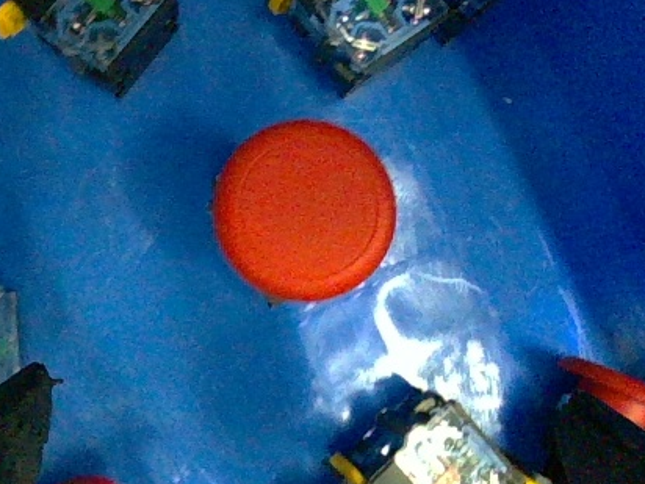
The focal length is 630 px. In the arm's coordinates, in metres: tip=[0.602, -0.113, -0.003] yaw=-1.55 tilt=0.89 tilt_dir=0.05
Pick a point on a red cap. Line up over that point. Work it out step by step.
Red cap: at (302, 195)
Spot straight below the gripper: (280, 436)
Offset right in the picture ≈ 0.002 m
Offset up in the picture ≈ 0.038 m
Picture right, in the arm's axes = (cos(yaw), sin(yaw)) = (cos(-1.55), sin(-1.55)) = (0.021, -1.000)
Picture up, in the arm's axes = (-sin(yaw), cos(yaw)) = (1.000, 0.021)
Move = offset right · picture right + offset up · picture up = 0.002 · (0.021, -1.000) + 0.038 · (1.000, 0.021) = (0.038, -0.001) m
Goal = tip + move = (0.602, -0.113) + (0.038, -0.001) = (0.640, -0.114) m
Distance to move = √(0.038² + (-0.001)²) = 0.038 m
Lined up to begin with (within 0.02 m)? 0.038 ≥ 0.02, so no
